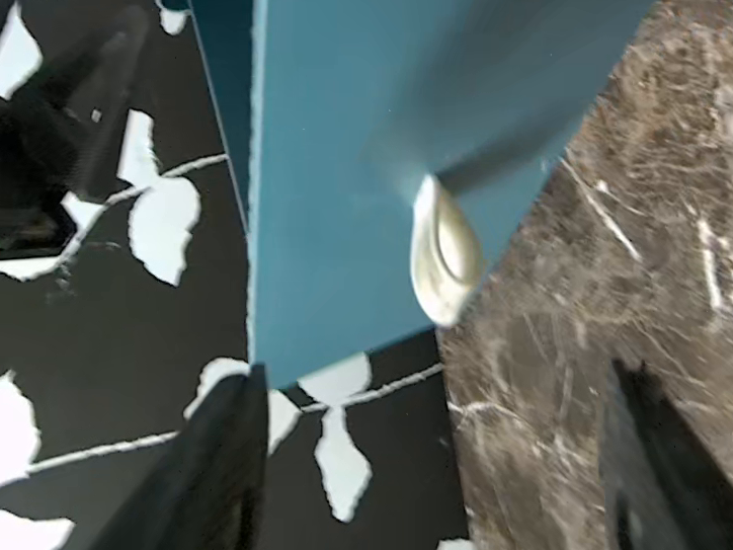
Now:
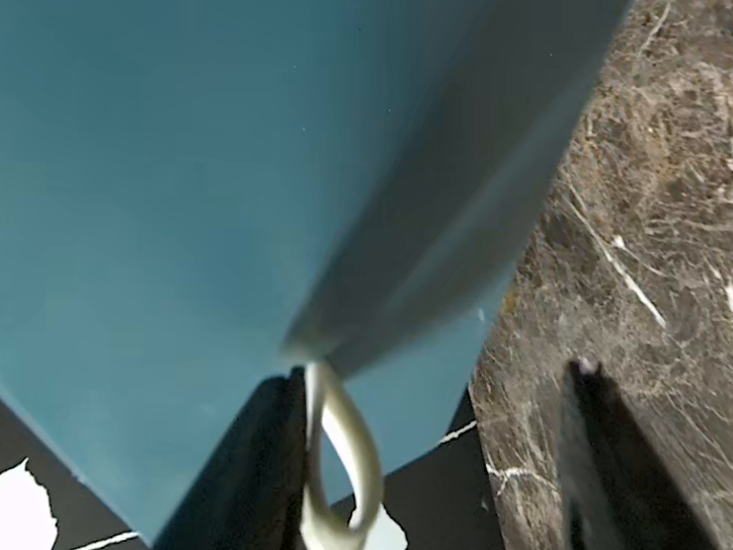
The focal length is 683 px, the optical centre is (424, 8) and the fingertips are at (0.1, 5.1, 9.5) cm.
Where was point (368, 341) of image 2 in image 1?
[467, 171]
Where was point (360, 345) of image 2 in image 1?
[463, 172]
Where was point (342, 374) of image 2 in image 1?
[451, 191]
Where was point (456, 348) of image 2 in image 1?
[513, 202]
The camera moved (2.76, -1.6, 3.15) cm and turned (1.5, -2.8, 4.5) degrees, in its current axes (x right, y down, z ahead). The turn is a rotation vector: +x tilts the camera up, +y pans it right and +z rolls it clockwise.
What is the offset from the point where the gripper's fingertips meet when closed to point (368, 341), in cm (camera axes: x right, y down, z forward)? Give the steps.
Same point in image 1: (467, 171)
Lens distortion: small
Corrected for the turn = (467, 171) rotated by (-1.5, 2.8, -4.5) degrees = (515, 186)
Shift in y = 186 - 341 = -155 px
Pixels from centre = 186 - 8 = 178 px
Depth = (focal length · move down - pixels from centre · move ahead) / shift = (683 · (-1.6) - 178 · 3.15) / (-155) = (-1092.8 - 560.7) / (-155) = -1653.5 / (-155) = 10.7 cm
Right of the camera ≈ -0.9 cm
Down from the camera ≈ 4.8 cm
From the fingertips = (right, down, depth) - fingertips = (-0.9, 4.8, 10.7) - (0.1, 5.1, 9.5) = (-1.0, -0.3, 1.2) cm
Is that point where the fingertips would close? maybe
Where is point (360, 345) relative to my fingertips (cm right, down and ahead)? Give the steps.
Same point in image 1: (463, 172)
Lens distortion: small
Corrected for the turn = (463, 172) rotated by (-1.5, 2.8, -4.5) degrees = (511, 187)
Shift in y = 187 - 345 = -158 px
Pixels from centre = 187 - 8 = 179 px
Depth = (focal length · move down - pixels from centre · move ahead) / shift = (683 · (-1.6) - 179 · 3.15) / (-158) = (-1092.8 - 563.85) / (-158) = -1656.65 / (-158) = 10.5 cm
Right of the camera ≈ -1.0 cm
Down from the camera ≈ 4.8 cm
From the fingertips = (right, down, depth) - fingertips = (-1.0, 4.8, 10.5) - (0.1, 5.1, 9.5) = (-1.1, -0.3, 1.0) cm
Is that point where the fingertips would close? maybe
